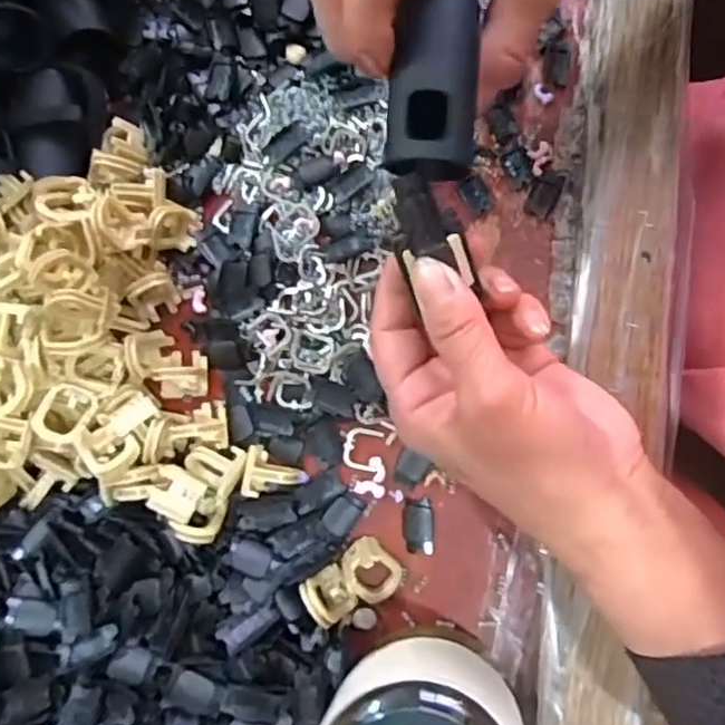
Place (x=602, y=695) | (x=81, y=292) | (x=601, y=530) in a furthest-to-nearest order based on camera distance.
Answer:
(x=81, y=292), (x=602, y=695), (x=601, y=530)

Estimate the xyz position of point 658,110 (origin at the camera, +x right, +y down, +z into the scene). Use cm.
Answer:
(14.4, -12.2, 28.9)

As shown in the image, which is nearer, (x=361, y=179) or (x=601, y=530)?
(x=601, y=530)

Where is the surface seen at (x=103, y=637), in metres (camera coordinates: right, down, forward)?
(-0.104, 0.111, 0.297)

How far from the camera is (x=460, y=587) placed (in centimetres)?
30.4

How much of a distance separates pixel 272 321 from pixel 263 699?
0.526ft

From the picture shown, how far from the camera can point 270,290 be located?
1.050 feet

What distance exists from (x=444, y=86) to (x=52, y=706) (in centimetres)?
28.3

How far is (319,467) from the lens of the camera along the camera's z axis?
31.8cm

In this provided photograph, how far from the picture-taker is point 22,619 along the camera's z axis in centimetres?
30.7

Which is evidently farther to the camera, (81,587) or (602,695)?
(81,587)

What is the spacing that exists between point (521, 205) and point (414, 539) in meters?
0.17

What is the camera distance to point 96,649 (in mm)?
295

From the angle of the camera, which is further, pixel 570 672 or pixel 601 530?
pixel 570 672

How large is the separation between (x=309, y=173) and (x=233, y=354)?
0.10 m

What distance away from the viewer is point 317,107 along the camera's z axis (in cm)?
32.5

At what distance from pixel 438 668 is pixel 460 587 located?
0.195ft

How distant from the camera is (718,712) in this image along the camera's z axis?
0.19m

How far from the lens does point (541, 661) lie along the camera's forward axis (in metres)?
0.28

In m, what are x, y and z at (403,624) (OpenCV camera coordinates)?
(0.020, 0.115, 0.303)

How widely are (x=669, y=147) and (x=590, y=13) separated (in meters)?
0.09

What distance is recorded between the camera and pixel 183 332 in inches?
13.20

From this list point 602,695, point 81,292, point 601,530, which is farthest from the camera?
point 81,292
